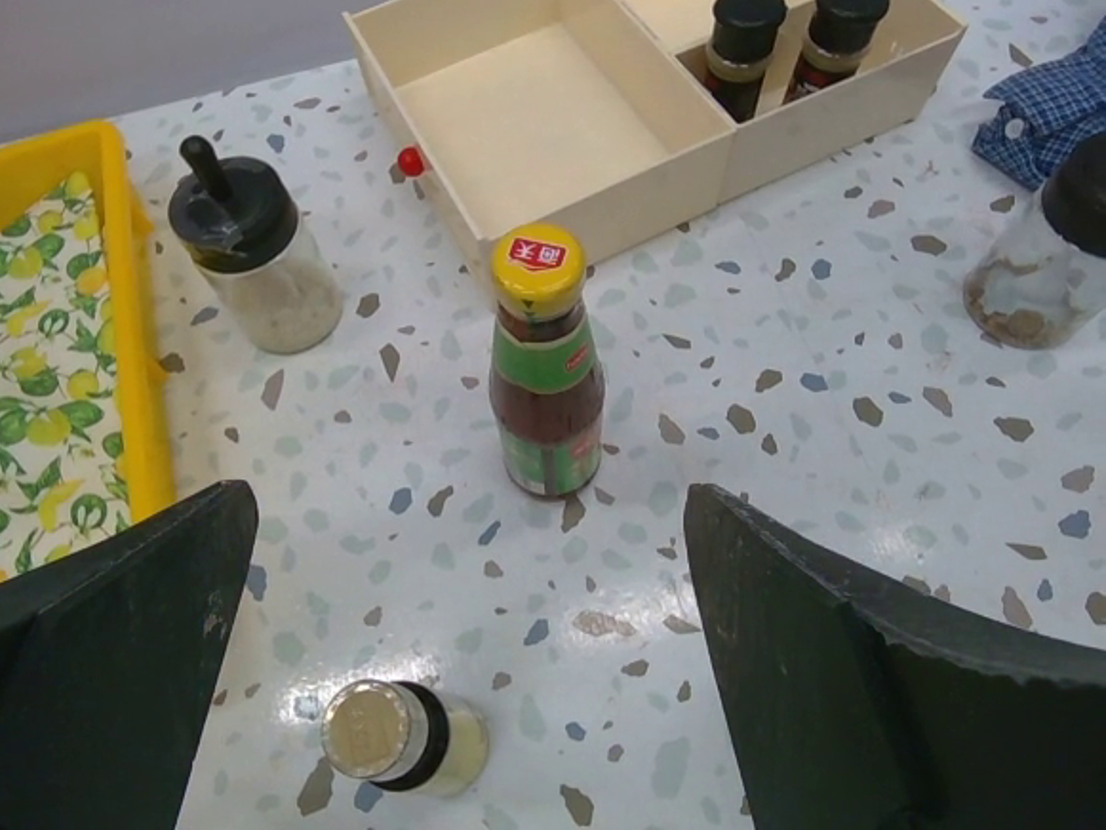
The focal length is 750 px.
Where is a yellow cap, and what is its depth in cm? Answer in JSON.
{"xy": [537, 257], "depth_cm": 25.3}
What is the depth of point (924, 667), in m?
0.066
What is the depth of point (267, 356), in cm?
46.9
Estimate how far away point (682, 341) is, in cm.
44.9
